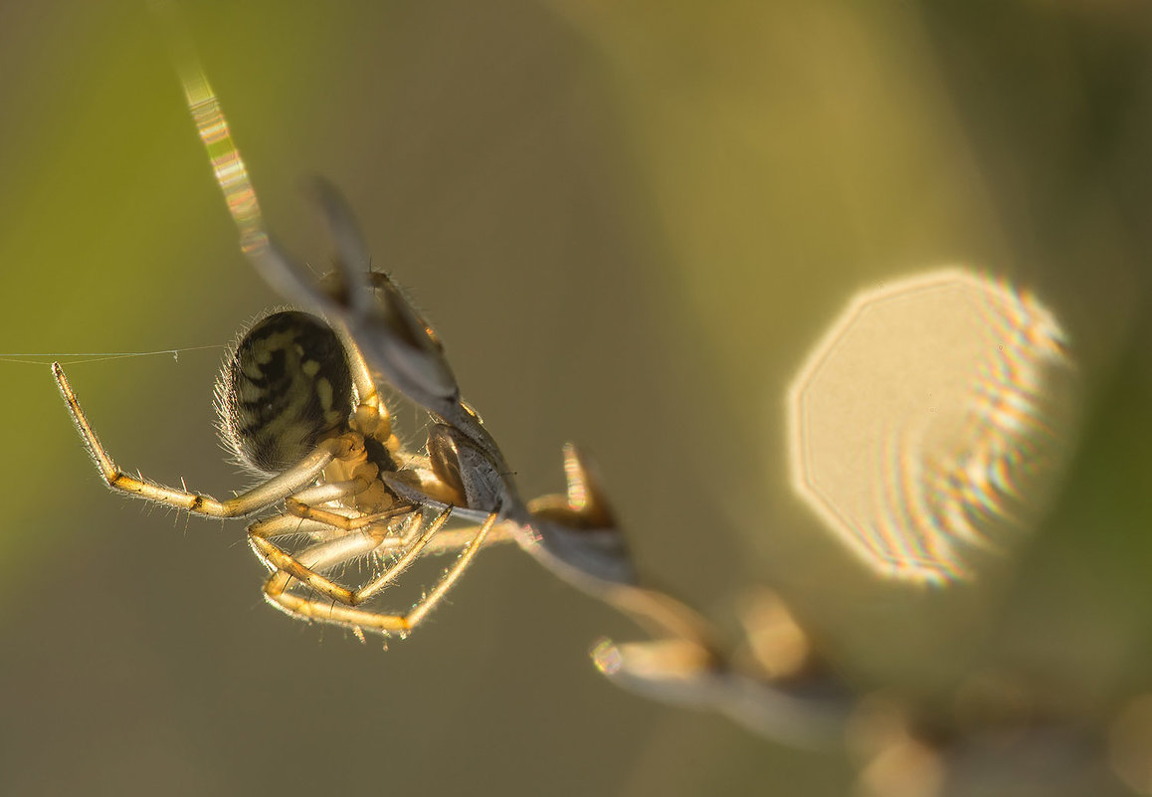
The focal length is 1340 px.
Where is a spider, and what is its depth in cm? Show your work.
Pixel: (321, 476)
Edges: (56, 365), (450, 586)
Size in pixels = √((450 − 56)² + (586 − 365)²) = 452 px
True size ≈ 1.1 cm
Depth = focal length × true size / size in pixels = 1340 × 1.1 / 452 = 3.3 cm
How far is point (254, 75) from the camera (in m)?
0.038
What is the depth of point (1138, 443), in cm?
2.5
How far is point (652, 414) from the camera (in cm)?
4.3
